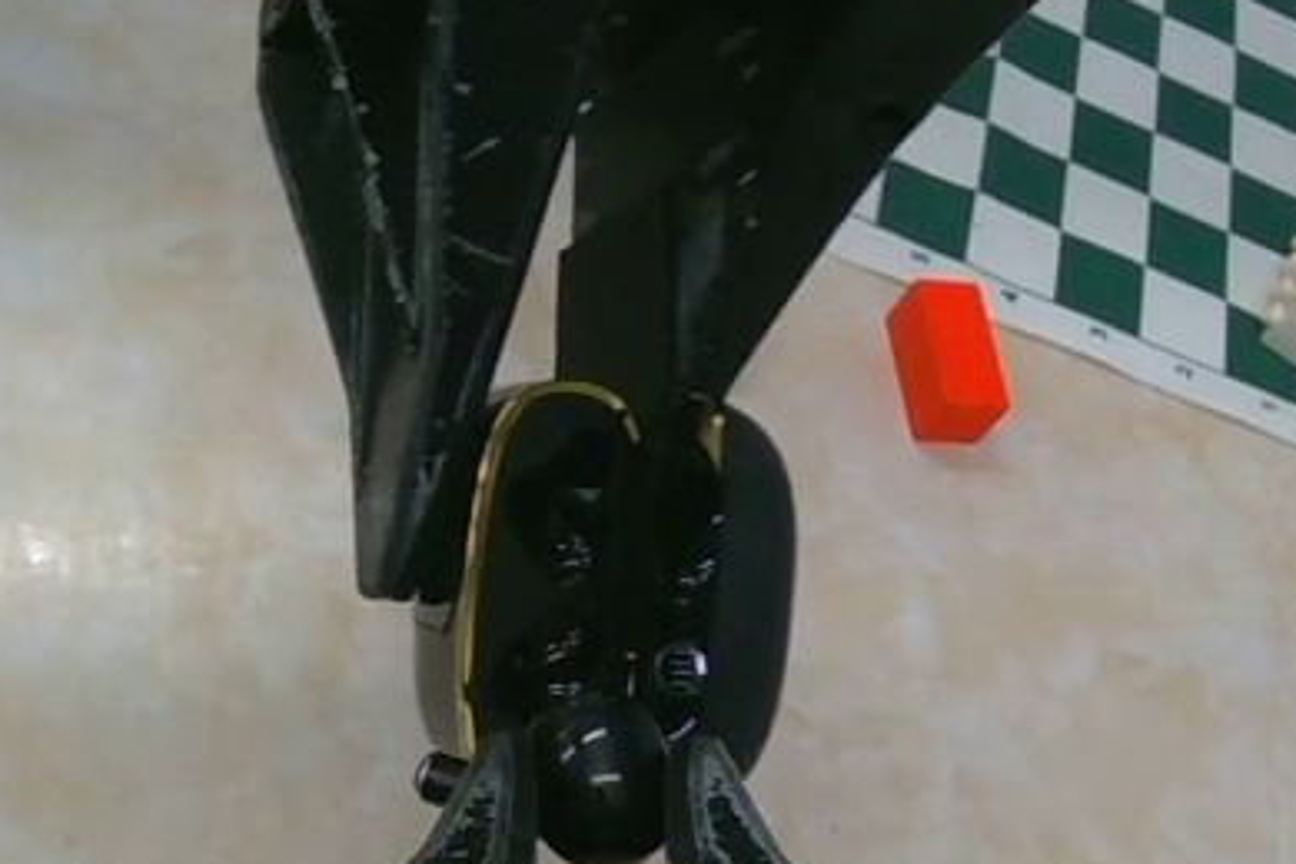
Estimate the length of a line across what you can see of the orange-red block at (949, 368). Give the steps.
Actual size ≈ 5.7 cm
Endpoints: (927, 279), (968, 443)
Apparent size = √((968 − 927)² + (443 − 279)²) = 169 px
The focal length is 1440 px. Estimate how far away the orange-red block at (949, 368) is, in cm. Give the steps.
Depth = focal length × actual size ÷ apparent size = 1440 × 5.7 ÷ 169 = 48.6 cm
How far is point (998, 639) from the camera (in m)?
0.47
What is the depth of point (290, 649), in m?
0.39
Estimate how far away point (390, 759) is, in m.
0.39
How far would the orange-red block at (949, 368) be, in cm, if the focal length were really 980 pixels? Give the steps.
Depth = focal length × actual size ÷ apparent size = 980 × 5.7 ÷ 169 = 33.1 cm
